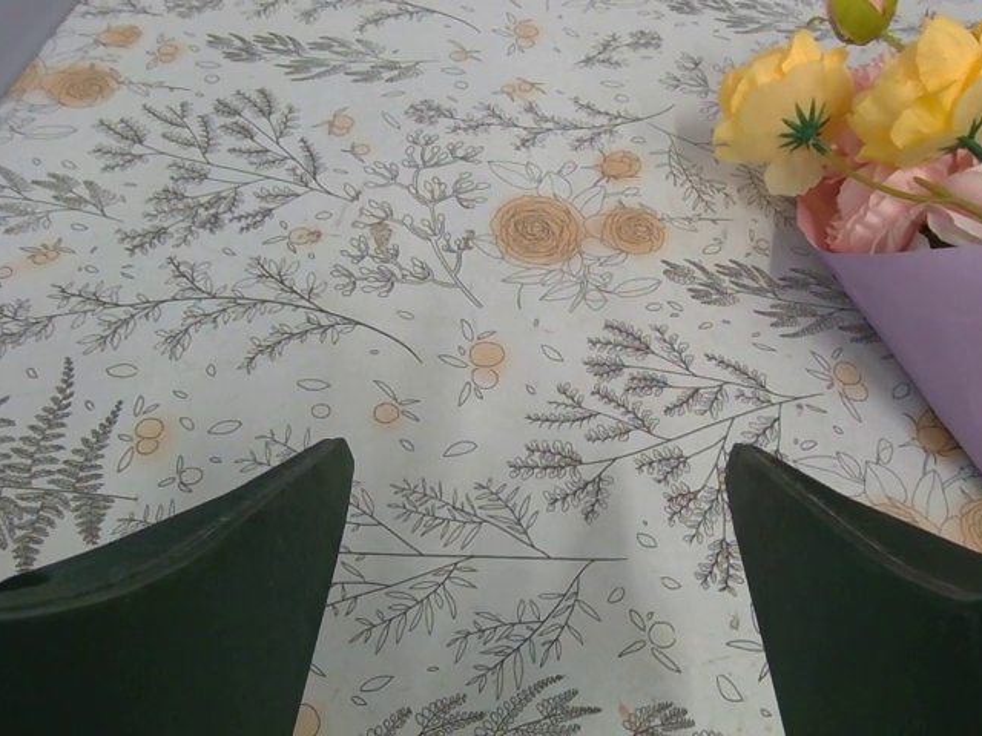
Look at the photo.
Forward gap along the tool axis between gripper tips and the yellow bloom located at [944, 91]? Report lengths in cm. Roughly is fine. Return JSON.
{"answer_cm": 13}
